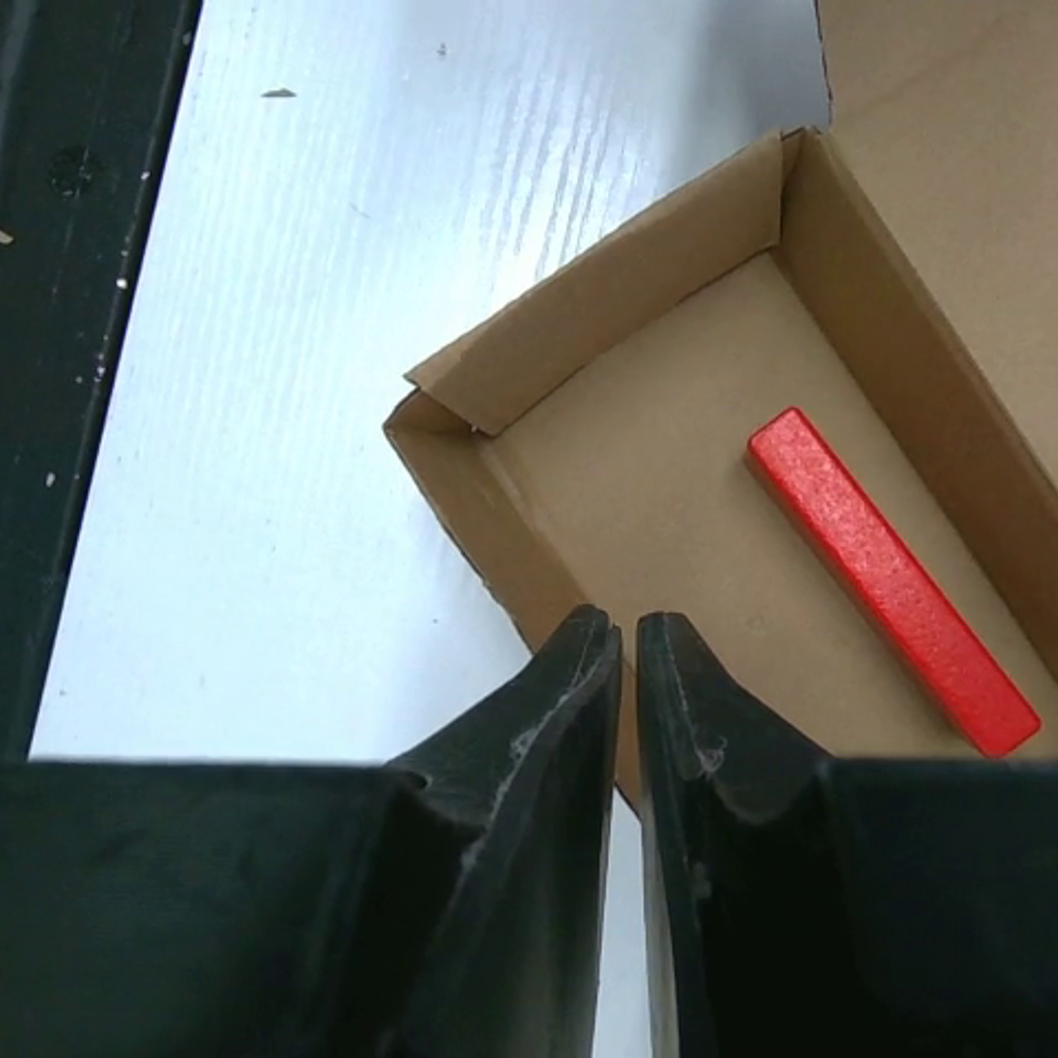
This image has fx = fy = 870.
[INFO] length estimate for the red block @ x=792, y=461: 8 cm
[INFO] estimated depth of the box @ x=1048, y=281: 16 cm
